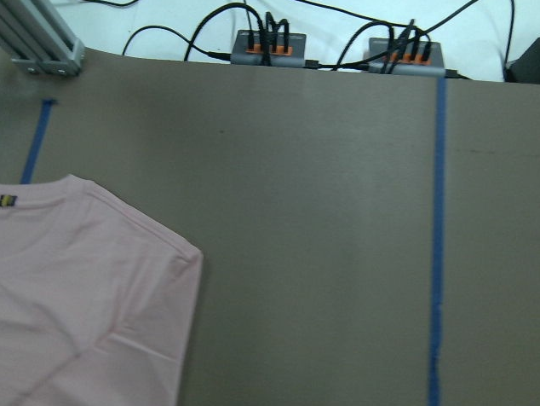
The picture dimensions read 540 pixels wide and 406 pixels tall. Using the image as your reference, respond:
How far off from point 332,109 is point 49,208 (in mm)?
297

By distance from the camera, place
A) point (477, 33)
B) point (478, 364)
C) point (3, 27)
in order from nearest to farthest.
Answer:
point (478, 364), point (3, 27), point (477, 33)

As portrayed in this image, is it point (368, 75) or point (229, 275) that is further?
point (368, 75)

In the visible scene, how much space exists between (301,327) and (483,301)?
6.45 inches

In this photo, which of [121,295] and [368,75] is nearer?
[121,295]

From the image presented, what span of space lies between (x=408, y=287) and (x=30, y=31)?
0.42 m

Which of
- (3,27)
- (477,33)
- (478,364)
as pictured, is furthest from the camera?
(477,33)

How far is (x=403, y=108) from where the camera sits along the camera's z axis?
1.309 feet

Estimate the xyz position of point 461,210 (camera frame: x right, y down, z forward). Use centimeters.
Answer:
(18.0, 0.7, 37.1)

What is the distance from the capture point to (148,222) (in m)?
0.38

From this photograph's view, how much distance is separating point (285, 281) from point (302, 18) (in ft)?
1.21

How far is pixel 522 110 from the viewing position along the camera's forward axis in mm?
395

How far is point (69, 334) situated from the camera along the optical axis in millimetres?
354

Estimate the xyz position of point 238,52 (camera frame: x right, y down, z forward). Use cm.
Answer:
(-3.9, -18.7, 48.9)

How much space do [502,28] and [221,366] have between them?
54.6 centimetres

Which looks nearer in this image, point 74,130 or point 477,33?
point 74,130

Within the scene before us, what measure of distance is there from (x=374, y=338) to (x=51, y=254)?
0.31 meters

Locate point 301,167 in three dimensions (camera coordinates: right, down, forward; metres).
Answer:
(0.031, -0.035, 0.387)

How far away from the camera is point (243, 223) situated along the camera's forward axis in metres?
0.38

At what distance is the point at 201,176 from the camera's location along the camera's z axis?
0.39 metres

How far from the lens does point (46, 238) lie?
378 mm

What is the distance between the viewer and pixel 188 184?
38.7 centimetres

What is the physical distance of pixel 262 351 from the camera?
34.5 centimetres
